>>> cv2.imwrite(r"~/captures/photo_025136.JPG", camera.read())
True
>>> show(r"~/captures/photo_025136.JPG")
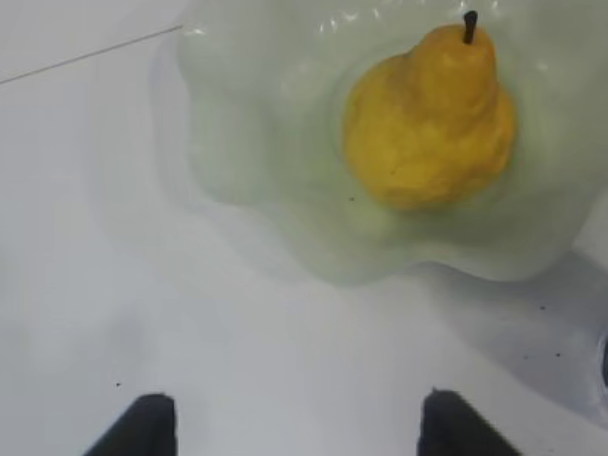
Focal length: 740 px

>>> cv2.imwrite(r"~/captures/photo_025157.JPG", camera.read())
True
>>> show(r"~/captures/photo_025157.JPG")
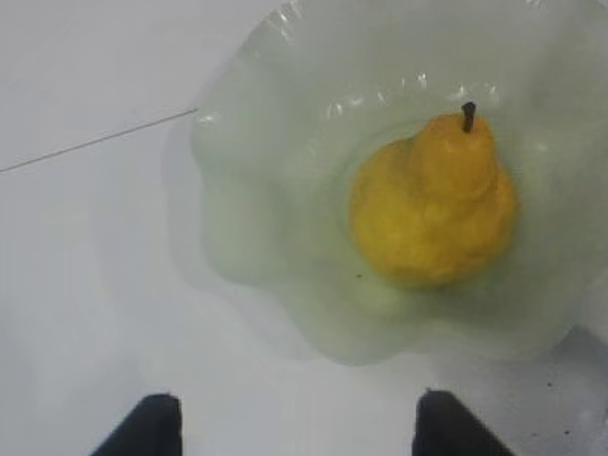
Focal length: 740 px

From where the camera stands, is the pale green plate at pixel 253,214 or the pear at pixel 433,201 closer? the pear
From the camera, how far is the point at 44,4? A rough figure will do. about 509 mm
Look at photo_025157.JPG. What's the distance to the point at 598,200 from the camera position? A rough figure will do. about 343 mm
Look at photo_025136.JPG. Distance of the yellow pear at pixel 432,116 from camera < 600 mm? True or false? true
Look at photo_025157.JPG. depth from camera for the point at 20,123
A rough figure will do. about 463 mm
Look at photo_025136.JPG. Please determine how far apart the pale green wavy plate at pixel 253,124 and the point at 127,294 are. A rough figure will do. about 104 mm
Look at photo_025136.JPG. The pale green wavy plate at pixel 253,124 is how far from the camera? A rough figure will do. about 365 mm
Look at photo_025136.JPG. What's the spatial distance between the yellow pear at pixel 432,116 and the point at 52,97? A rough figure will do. about 230 mm
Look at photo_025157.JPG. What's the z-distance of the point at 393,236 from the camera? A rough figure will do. about 325 mm
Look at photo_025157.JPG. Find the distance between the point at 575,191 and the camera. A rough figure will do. about 362 mm
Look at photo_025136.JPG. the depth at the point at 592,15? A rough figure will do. about 353 mm
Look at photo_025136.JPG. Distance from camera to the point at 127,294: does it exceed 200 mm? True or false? true
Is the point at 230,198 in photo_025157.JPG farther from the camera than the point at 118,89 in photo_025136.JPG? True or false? false
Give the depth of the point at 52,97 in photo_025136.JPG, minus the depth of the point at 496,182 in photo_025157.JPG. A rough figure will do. 98 mm
